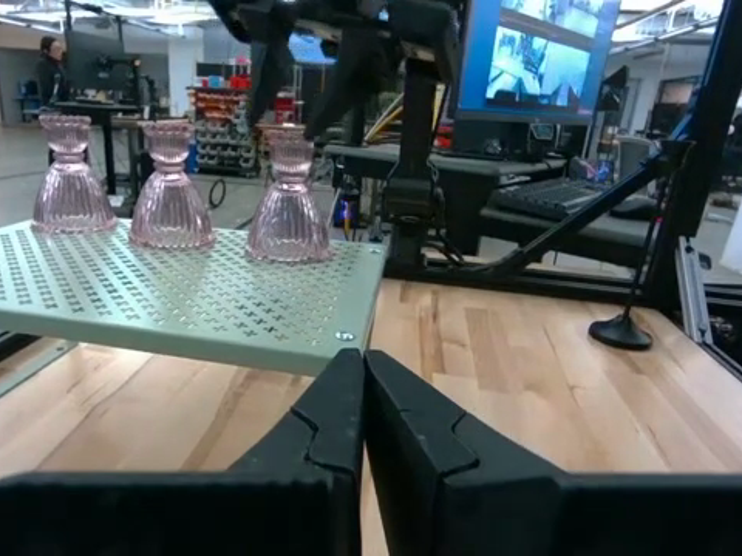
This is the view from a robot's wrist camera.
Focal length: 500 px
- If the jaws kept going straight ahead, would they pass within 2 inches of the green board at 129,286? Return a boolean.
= false
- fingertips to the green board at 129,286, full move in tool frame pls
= 4.8 inches left, then 1.8 inches down, then 6.9 inches forward
